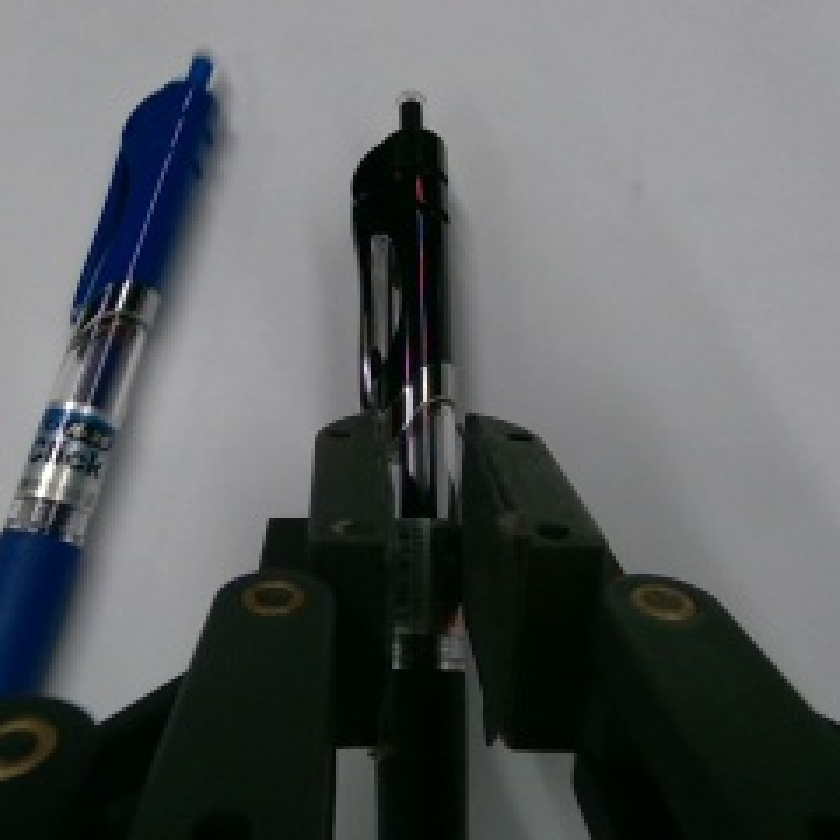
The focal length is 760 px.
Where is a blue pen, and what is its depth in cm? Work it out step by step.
Location: (103, 376)
Endpoints: (52, 389), (122, 411)
Apparent size = √((122 − 52)² + (411 − 389)²) = 73 px
Physical size ≈ 1.1 cm
Depth = focal length × physical size ÷ apparent size = 760 × 1.1 ÷ 73 = 11.5 cm
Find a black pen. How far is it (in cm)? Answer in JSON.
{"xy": [404, 316], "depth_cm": 10.7}
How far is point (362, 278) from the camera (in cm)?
12.3
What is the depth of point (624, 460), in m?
0.124
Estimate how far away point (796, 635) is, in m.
0.113
